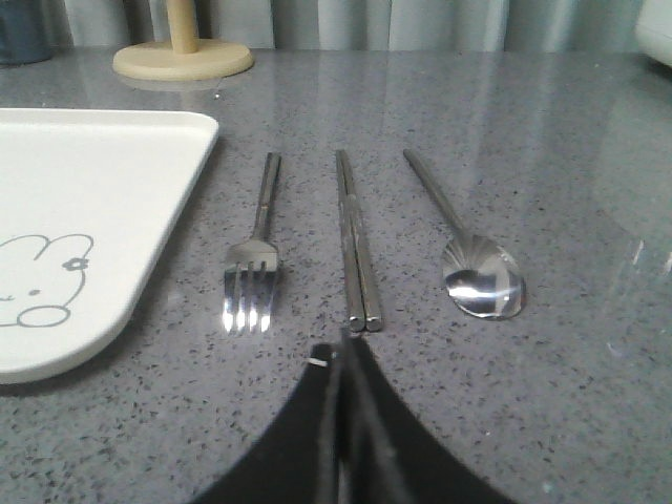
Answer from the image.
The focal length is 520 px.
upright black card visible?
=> no
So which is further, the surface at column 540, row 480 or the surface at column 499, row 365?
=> the surface at column 499, row 365
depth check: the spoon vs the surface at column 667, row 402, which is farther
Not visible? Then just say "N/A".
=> the spoon
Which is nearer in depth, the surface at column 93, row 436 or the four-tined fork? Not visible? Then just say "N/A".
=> the surface at column 93, row 436
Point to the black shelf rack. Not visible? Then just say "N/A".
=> N/A
